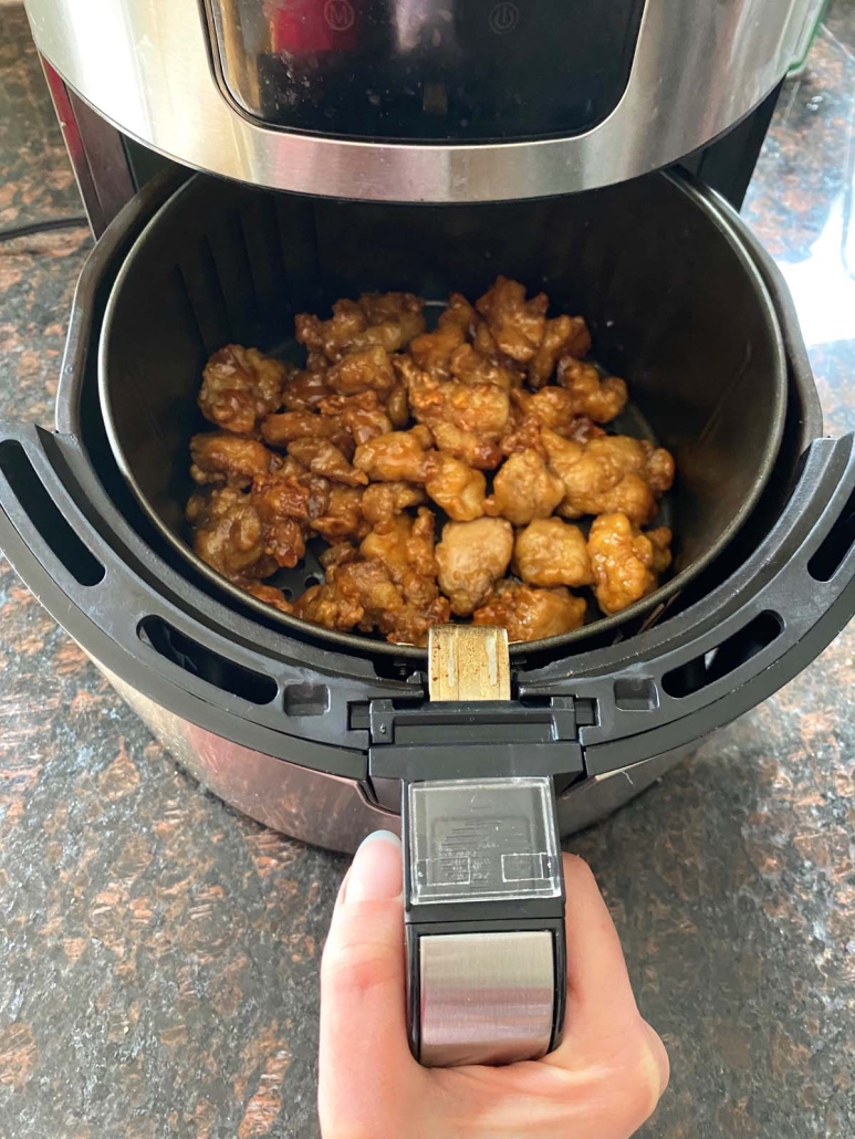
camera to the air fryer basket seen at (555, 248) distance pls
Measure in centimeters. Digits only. 40.3
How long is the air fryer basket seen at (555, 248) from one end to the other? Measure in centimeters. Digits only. 22.0
